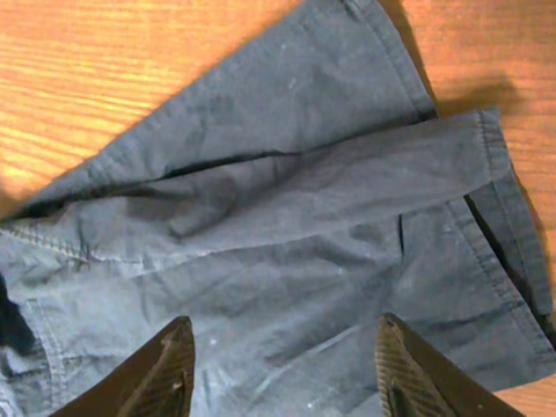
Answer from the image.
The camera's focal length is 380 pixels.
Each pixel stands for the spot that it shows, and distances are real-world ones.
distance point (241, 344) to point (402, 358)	26.1 centimeters
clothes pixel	(264, 209)
